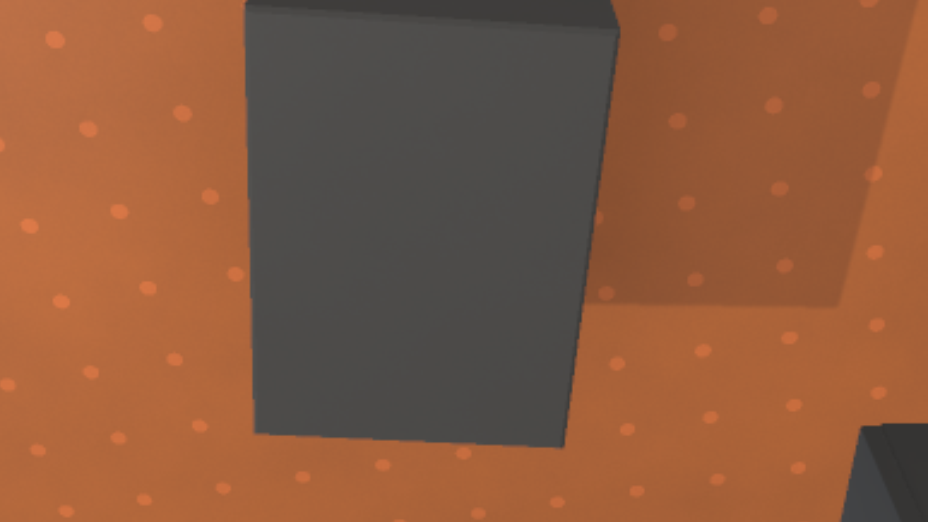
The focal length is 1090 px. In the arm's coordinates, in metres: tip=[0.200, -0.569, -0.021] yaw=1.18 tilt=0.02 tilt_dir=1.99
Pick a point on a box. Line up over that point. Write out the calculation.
Box: at (421, 181)
Going straight down, the gripper lands at: (414, 161)
Error right in the image: about 0.001 m
Error up in the image: about -0.004 m
Image right, in the arm's axes = (cos(yaw), sin(yaw)) = (cos(1.18), sin(1.18)) = (0.381, 0.925)
Image up, in the arm's axes = (-sin(yaw), cos(yaw)) = (-0.925, 0.381)
Move = error right * image right + error up * image up = 0.001 * (0.381, 0.925) + (-0.004) * (-0.925, 0.381) = (0.004, -0.001) m
New position = tip + move = (0.200, -0.569) + (0.004, -0.001) = (0.204, -0.570) m
Distance to move = sqrt(0.004^2 + (-0.001)^2) = 0.004 m
Lined up already (within 0.02 m)? 0.004 < 0.02, so yes
